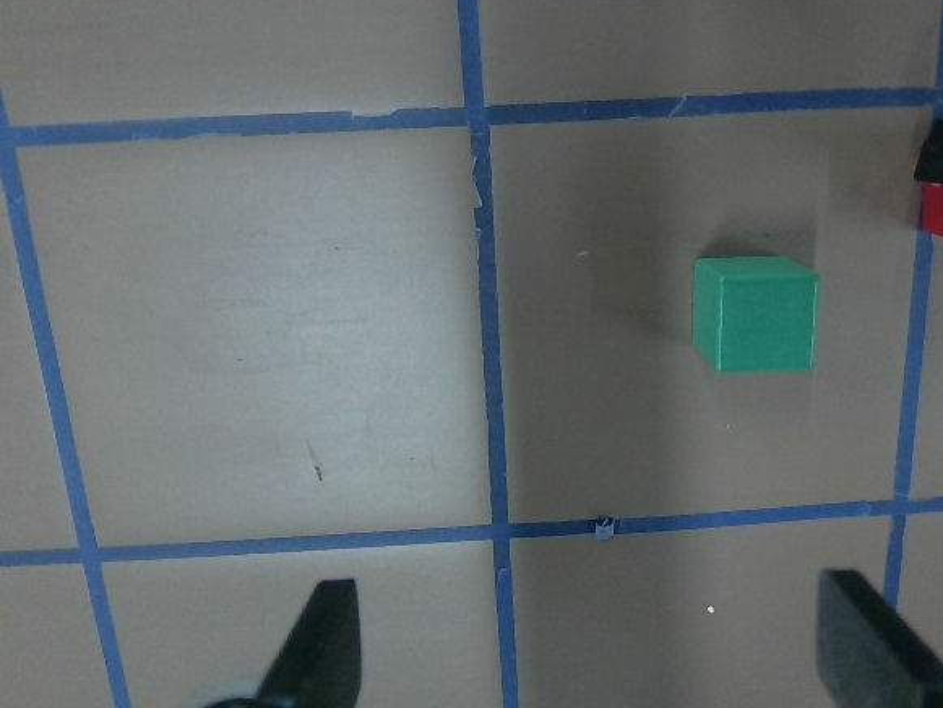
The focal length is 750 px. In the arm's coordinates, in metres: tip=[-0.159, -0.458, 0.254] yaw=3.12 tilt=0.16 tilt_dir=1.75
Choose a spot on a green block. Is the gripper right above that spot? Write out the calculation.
Green block: pixel (755, 302)
Going straight down, the gripper lands at: (530, 302)
Error right in the image ≈ 0.110 m
Error up in the image ≈ 0.008 m
Image right, in the arm's axes = (cos(yaw), sin(yaw)) = (cos(3.12), sin(3.12)) = (-1.000, 0.022)
Image up, in the arm's axes = (-sin(yaw), cos(yaw)) = (-0.022, -1.000)
Move = error right · image right + error up · image up = 0.110 · (-1.000, 0.022) + 0.008 · (-0.022, -1.000) = (-0.110, -0.006) m
New position = tip + move = (-0.159, -0.458) + (-0.110, -0.006) = (-0.269, -0.464) m
Length of the move = √((-0.110)² + (-0.006)²) = 0.110 m
Lined up (within 0.02 m)? 0.110 ≥ 0.02, so no
